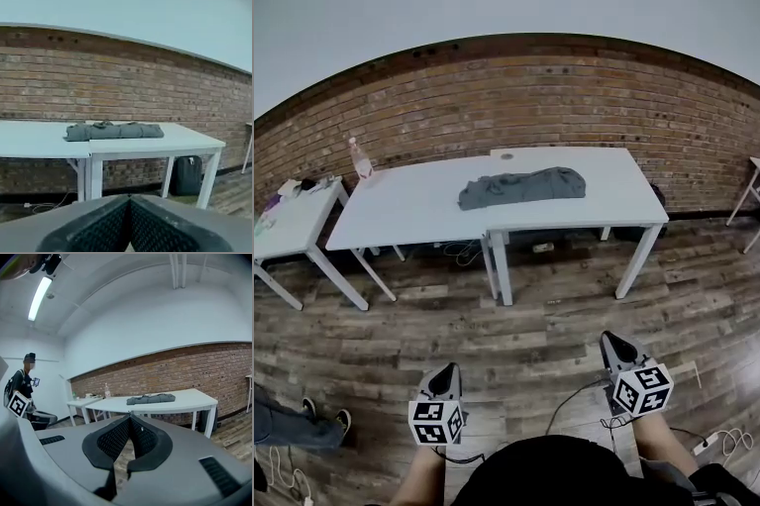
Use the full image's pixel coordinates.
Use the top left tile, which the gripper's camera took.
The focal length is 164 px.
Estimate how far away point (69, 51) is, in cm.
116.9
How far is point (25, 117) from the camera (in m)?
1.132
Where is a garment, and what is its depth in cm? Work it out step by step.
Location: (114, 130)
Edge pixels: (66, 132), (160, 128)
Size in the image = √((160 − 66)² + (132 − 128)²) = 94 px
True size ≈ 51.0 cm
Distance from the camera = focal length × true size / size in the image = 164 × 51.0 / 94 = 89.0 cm
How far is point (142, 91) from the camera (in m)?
1.424
